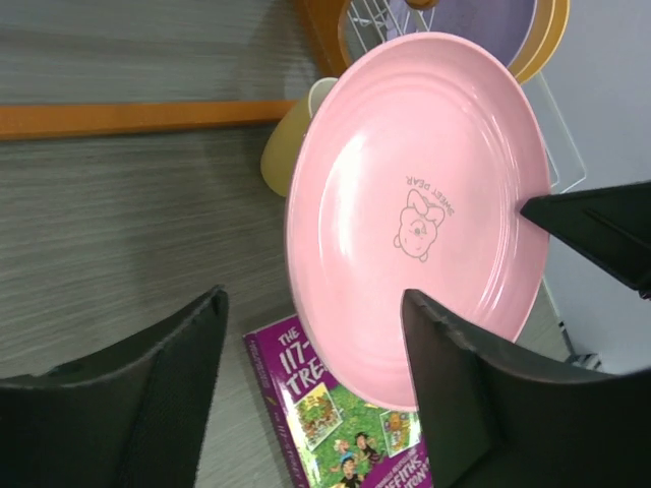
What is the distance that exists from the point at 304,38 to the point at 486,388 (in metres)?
0.50

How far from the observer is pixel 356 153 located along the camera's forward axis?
0.20m

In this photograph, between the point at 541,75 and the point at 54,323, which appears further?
the point at 541,75

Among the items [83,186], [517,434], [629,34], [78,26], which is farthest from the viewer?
[629,34]

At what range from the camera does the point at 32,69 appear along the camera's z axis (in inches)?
11.23

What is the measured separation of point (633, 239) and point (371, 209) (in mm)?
158

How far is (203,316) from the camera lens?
112 mm

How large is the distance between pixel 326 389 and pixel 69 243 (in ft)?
0.73

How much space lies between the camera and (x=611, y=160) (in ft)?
2.18

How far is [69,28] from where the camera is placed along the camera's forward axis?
0.31 metres

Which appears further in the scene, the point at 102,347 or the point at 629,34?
the point at 629,34

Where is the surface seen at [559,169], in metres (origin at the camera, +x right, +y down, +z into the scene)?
(0.426, -0.140, 0.722)

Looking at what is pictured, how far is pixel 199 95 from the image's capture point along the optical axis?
36.6 cm

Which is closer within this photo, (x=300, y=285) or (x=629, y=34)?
(x=300, y=285)

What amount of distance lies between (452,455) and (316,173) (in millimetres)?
126

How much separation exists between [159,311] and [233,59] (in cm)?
26.3

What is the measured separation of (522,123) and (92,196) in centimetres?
29.6

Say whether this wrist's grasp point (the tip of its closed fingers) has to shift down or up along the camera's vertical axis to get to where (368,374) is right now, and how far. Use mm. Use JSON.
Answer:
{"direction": "down", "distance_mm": 45}

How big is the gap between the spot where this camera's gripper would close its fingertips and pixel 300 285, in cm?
2.1

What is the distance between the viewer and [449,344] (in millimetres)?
92

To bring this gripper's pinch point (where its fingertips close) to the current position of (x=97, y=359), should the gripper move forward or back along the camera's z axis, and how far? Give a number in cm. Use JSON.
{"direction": "back", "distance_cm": 6.9}

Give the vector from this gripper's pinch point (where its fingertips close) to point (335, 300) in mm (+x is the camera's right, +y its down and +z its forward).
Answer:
(7, 8, 43)

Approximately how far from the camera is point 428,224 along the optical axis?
0.23m

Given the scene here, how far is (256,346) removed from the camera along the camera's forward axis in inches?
12.39

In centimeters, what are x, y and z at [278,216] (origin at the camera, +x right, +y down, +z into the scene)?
(-4.6, -2.9, 38.4)

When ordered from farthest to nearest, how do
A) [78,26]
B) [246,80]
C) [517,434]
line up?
[246,80]
[78,26]
[517,434]

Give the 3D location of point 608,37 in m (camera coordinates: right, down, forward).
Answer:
(0.454, -0.337, 0.636)
